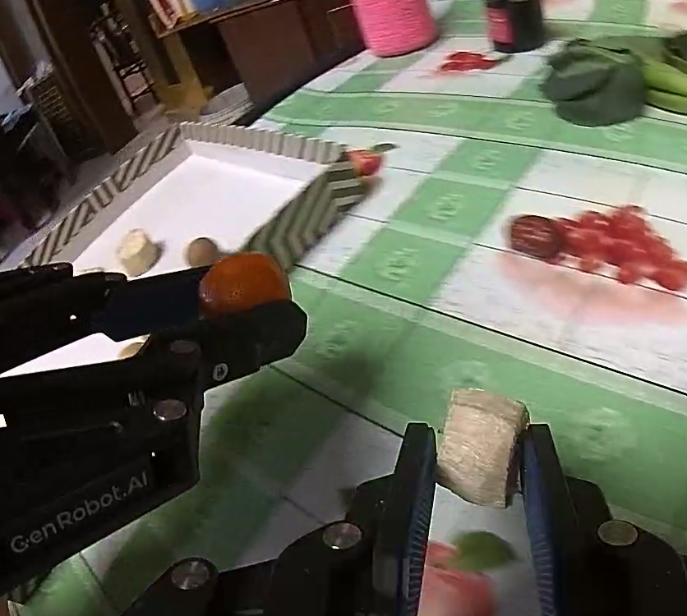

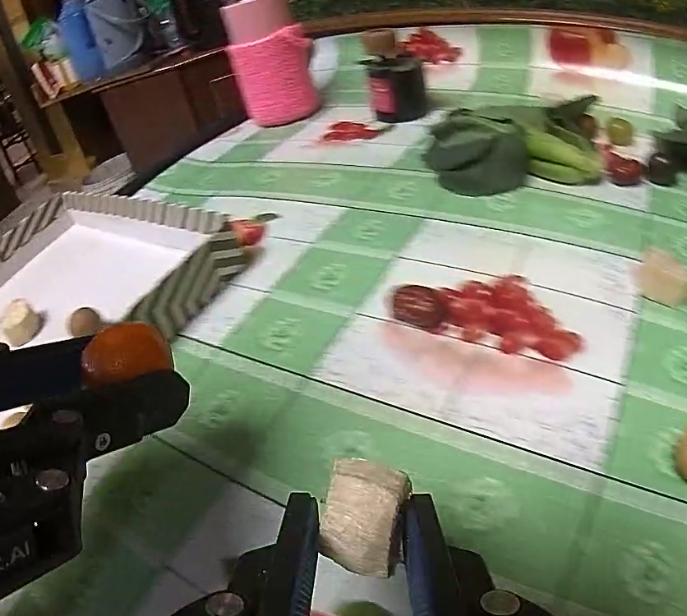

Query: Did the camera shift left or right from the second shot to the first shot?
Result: left
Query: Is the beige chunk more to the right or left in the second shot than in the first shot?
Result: left
